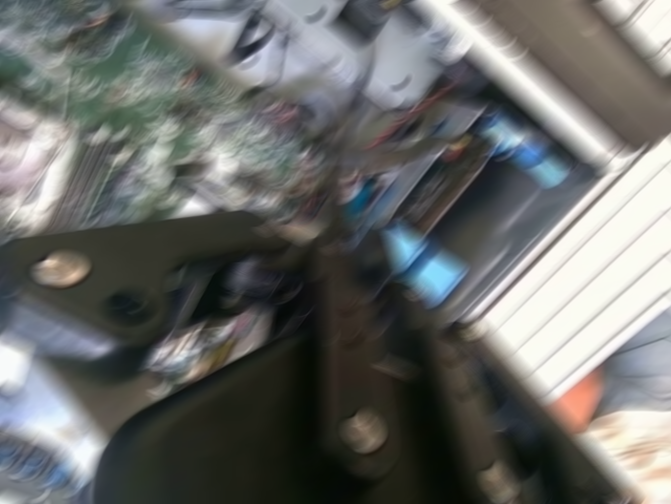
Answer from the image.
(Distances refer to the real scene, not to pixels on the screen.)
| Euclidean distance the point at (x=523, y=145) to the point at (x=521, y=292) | 9.8 inches |
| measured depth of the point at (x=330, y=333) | 3.2 inches |
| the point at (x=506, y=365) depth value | 4.2 inches |
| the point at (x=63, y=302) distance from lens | 2.4 inches |
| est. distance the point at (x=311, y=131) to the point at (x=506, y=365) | 10.6 inches |
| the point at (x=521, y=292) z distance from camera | 16.8 inches |
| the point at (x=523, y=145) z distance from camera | 8.6 inches |
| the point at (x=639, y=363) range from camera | 28.0 inches |
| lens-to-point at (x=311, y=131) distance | 13.2 inches |
